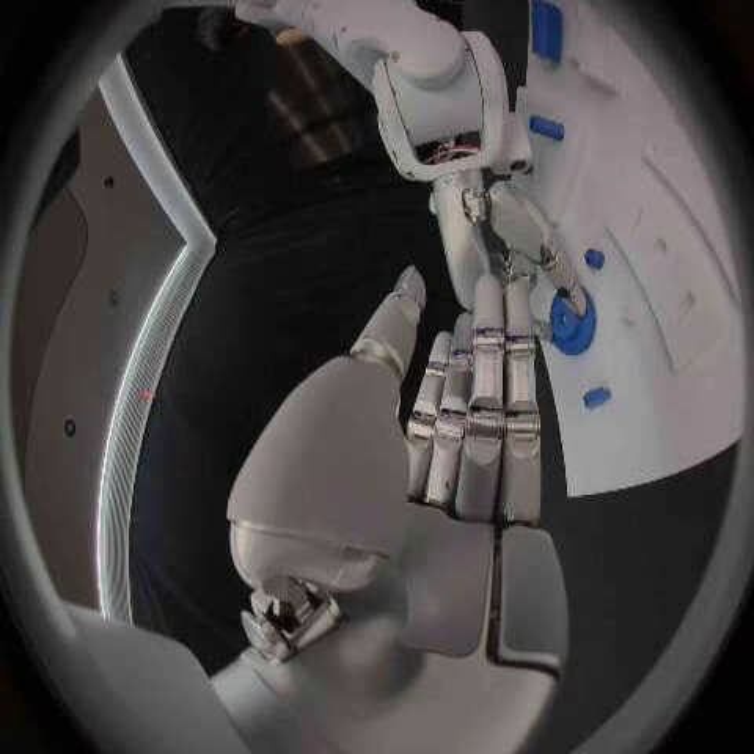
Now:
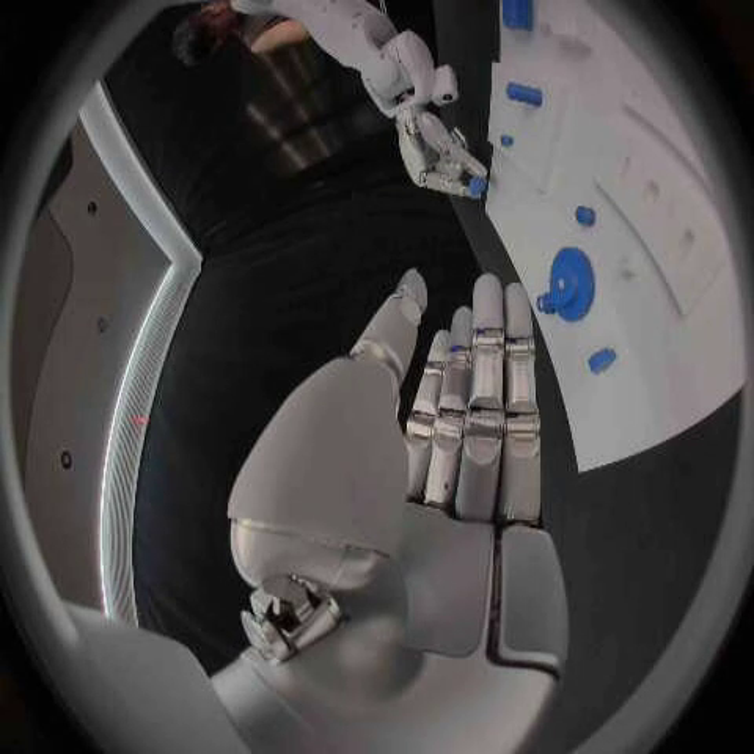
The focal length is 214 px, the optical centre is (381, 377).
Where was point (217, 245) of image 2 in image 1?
[232, 230]
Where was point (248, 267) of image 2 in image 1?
[261, 255]
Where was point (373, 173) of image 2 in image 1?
[390, 174]
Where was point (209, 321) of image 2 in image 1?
[220, 304]
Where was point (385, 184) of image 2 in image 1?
[402, 186]
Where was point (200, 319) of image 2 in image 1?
[210, 302]
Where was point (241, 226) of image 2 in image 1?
[256, 214]
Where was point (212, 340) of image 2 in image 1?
[222, 323]
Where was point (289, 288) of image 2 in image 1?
[301, 280]
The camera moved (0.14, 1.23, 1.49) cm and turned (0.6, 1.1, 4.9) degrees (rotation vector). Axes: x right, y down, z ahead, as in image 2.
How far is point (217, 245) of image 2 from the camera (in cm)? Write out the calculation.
Match in image 1: (232, 230)
Lens distortion: too large to triangulate
Estimated depth ≈ 115.1 cm
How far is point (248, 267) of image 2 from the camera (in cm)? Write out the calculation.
Match in image 1: (261, 255)
Lens distortion: too large to triangulate
Estimated depth ≈ 100.6 cm
